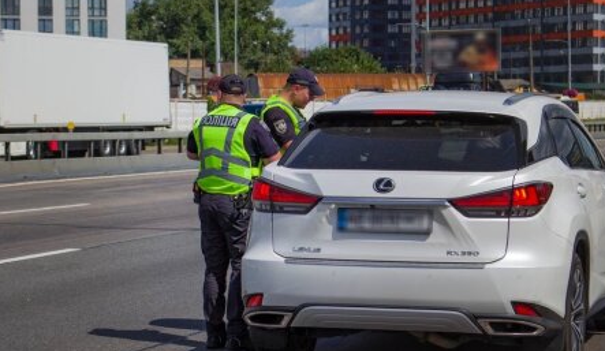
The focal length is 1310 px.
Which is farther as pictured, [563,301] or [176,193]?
[176,193]

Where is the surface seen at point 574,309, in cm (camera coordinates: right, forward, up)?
(145, 697, -71)

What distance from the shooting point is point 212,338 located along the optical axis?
817 cm

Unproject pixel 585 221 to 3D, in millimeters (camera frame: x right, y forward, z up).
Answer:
(1557, 7210, -256)

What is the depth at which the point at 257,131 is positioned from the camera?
8087 millimetres

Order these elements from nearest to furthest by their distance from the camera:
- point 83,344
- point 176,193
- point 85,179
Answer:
point 83,344 → point 176,193 → point 85,179

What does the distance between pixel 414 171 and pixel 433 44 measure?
68.6m

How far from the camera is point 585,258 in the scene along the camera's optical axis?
7275 millimetres

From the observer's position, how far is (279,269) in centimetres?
677

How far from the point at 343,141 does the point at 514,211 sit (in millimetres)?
1022

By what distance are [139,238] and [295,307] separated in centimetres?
910

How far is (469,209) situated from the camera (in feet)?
21.4

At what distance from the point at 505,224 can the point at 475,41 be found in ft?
227

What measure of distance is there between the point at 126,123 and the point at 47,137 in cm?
1063

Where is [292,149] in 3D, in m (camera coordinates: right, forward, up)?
(-0.05, 7.12, 0.14)

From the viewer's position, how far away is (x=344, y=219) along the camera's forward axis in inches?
263

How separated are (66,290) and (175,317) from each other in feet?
6.21

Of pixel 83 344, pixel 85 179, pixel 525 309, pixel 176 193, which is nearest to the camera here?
pixel 525 309

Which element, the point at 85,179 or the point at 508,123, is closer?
the point at 508,123

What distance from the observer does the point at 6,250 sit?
46.7 ft

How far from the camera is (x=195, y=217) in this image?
1862 centimetres

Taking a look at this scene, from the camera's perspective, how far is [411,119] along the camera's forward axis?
273 inches

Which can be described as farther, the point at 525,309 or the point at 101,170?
the point at 101,170
